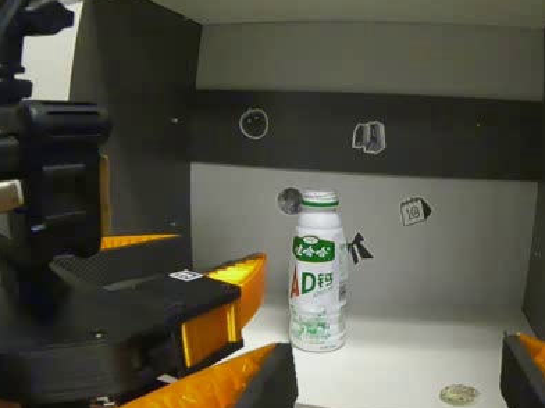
[request] How far into the scene is the small round disc at (456, 394), counting from the camera (centimetres)? No need to be exact. Reply in plain English.
[reply] 36 cm.
[request] How far into the scene is the point at (426, 181), counting from the camera (centimetres)? No need to be exact. Reply in plain English.
[reply] 53 cm.
[request] How far into the scene is the point at (458, 231), counting from the camera (centimetres)? No need to be exact. Reply in plain English.
[reply] 53 cm.
[request] How far into the scene is the point at (34, 67), counting from the camera (centimetres)? No need to be exact. Reply in plain English.
[reply] 34 cm.
[request] How far into the scene is the point at (369, 347), counting from the camera (centimetres)? No need to be exact. Reply in plain English.
[reply] 47 cm.
